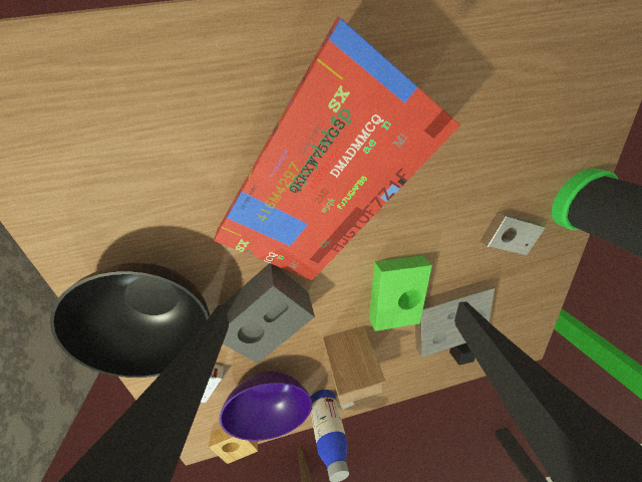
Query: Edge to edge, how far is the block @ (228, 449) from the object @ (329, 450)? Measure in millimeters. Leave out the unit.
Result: 118
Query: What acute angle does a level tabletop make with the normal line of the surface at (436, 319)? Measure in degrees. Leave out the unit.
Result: 90
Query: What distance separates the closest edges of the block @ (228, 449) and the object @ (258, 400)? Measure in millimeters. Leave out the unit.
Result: 31
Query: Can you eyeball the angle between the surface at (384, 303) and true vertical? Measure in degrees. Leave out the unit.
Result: 90
